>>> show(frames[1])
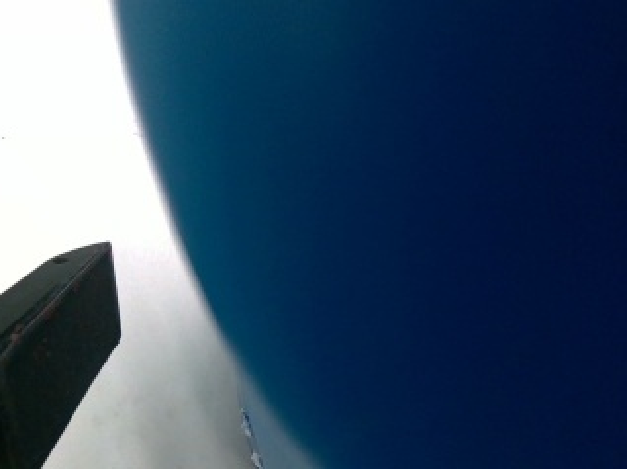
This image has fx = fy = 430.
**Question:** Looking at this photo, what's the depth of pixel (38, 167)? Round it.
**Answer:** Approx. 20 centimetres.

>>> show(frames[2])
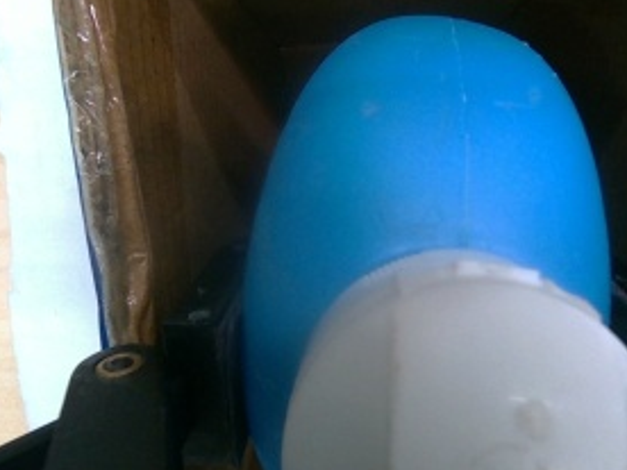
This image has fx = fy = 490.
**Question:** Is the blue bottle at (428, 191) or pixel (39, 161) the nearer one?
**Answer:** The blue bottle at (428, 191).

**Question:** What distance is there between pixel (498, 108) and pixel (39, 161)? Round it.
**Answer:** Approx. 24 centimetres.

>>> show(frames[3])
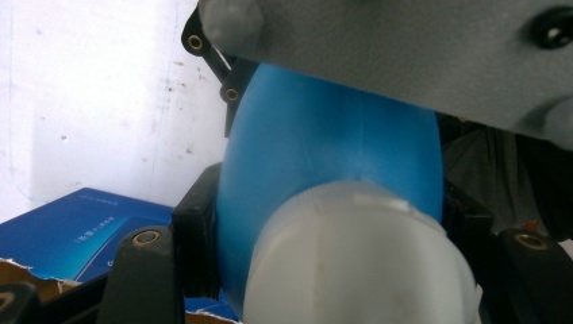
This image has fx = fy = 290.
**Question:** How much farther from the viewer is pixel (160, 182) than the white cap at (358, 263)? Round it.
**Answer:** Approx. 32 centimetres.

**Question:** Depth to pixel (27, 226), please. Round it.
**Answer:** Approx. 27 centimetres.

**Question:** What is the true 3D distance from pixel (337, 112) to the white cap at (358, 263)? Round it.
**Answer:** Approx. 3 centimetres.

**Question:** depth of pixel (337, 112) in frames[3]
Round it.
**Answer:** Approx. 7 centimetres.

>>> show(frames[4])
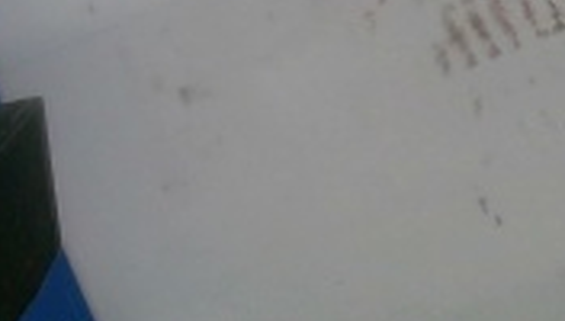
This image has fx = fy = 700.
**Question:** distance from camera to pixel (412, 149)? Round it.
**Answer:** Approx. 32 centimetres.

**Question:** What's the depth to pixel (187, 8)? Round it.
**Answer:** Approx. 31 centimetres.

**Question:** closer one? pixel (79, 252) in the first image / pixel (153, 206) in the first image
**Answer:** Pixel (79, 252) in the first image.

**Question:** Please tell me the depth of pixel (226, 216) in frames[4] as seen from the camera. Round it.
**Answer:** Approx. 32 centimetres.

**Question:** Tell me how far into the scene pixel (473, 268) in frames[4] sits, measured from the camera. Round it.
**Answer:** Approx. 32 centimetres.

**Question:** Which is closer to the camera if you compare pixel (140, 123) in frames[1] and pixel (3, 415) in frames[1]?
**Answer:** Pixel (3, 415) in frames[1].

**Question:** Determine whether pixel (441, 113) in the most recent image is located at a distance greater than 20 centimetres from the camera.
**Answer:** Yes.

